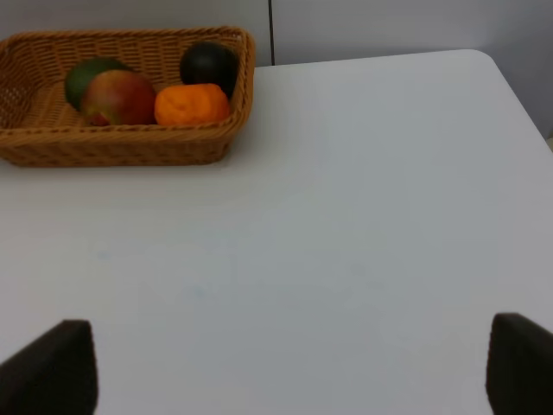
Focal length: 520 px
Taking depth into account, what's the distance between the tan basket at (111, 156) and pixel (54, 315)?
Just about 17 centimetres.
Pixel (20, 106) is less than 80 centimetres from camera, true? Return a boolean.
True
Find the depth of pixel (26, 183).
Approximately 55 centimetres.
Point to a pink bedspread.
I can't tell, because I don't see any pink bedspread.
